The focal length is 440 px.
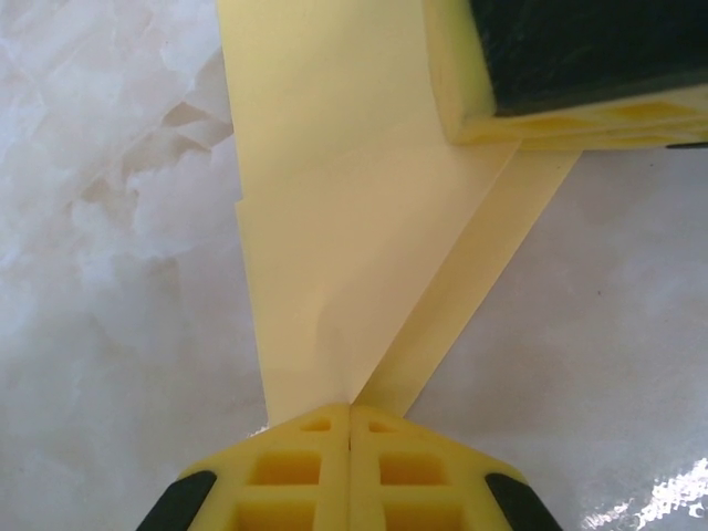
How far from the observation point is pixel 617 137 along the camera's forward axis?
0.250 feet

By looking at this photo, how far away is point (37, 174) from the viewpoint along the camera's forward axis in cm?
14.4

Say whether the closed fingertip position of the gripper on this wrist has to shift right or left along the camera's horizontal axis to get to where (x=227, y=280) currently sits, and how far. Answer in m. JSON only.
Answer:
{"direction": "left", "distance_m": 0.034}

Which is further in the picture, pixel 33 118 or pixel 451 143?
pixel 33 118

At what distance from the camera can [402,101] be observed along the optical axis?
0.117 metres

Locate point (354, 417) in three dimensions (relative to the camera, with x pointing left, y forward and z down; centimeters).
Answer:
(-0.1, 8.4, 2.9)

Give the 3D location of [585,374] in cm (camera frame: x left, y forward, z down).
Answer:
(-5.4, 9.8, 2.4)

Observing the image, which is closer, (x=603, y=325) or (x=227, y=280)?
(x=603, y=325)

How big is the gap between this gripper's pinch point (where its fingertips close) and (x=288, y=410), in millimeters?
25

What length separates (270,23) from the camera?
12.9cm

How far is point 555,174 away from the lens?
0.345ft

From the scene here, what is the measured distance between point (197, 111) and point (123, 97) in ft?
0.094

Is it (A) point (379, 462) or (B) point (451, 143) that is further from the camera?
(B) point (451, 143)

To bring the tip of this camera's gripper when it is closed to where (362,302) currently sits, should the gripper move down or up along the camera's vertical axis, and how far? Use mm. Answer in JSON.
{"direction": "up", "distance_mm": 26}

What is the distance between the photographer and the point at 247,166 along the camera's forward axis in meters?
0.125

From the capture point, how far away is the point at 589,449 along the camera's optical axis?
96 mm

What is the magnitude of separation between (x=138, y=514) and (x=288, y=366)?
0.061 meters

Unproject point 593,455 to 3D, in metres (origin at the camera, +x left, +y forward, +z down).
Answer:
(-0.055, 0.096, 0.041)

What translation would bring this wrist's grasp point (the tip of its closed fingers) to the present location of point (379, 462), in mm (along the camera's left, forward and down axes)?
(-4, -24, -3)

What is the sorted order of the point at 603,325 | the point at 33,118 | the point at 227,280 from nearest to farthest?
1. the point at 603,325
2. the point at 227,280
3. the point at 33,118

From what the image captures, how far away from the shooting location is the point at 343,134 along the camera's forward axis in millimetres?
120

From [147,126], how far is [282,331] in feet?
0.258

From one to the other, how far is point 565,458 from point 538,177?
2.58 inches

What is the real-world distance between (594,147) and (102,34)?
0.506ft

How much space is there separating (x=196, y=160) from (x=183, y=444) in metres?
0.081

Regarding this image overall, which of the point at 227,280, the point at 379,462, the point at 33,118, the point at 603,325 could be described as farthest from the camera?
the point at 33,118

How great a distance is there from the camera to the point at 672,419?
0.093 meters
